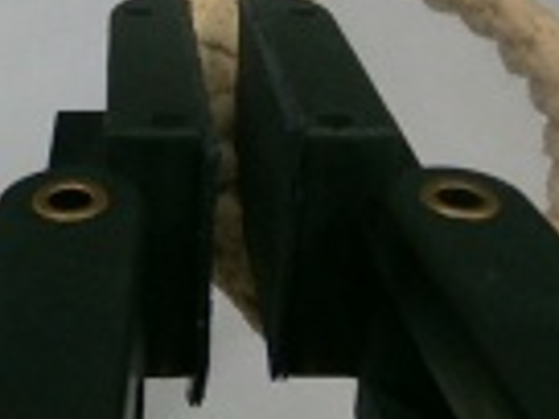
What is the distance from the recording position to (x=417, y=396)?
0.079m

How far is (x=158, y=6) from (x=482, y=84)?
0.189 meters

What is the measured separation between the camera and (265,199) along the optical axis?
0.092 m

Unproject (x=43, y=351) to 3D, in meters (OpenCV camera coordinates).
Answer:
(-0.016, 0.010, 0.060)

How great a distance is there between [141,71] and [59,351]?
0.128 feet

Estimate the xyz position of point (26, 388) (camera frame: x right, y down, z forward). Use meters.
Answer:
(-0.016, 0.011, 0.057)

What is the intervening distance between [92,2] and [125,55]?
0.195 meters

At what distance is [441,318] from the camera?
0.227ft

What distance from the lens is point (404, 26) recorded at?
0.287 m

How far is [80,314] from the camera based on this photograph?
63mm

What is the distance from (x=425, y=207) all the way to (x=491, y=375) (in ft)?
0.063

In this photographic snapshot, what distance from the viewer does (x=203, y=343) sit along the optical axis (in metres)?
0.090

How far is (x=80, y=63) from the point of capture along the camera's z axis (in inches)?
10.40

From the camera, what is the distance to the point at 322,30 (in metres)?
0.100
